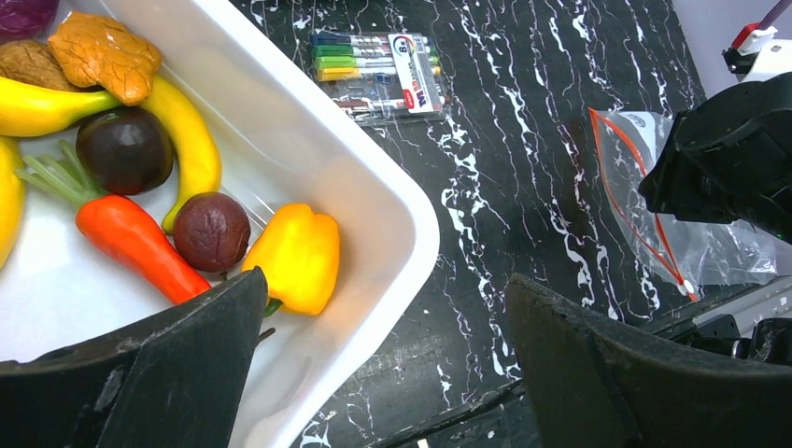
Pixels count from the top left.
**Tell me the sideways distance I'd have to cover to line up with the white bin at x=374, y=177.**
8 mm left

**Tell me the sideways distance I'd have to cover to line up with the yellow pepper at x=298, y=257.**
65 mm left

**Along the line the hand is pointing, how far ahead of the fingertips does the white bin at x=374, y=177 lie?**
~104 mm

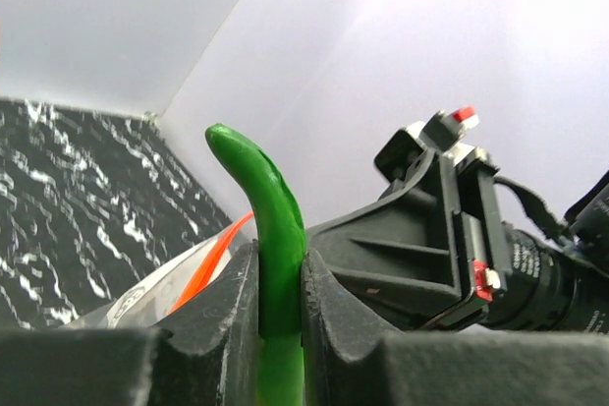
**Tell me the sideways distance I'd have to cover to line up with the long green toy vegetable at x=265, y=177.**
4 mm left

